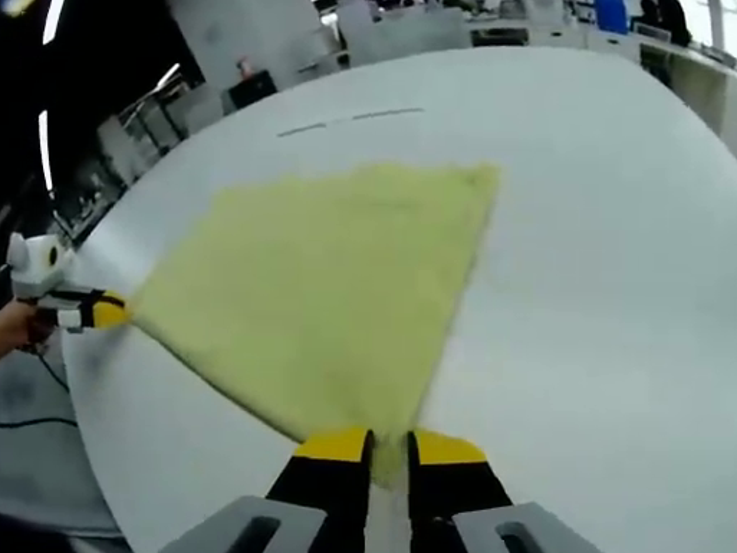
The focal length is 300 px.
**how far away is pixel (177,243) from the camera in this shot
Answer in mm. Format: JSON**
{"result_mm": 365}

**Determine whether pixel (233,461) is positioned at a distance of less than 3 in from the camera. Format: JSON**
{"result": false}

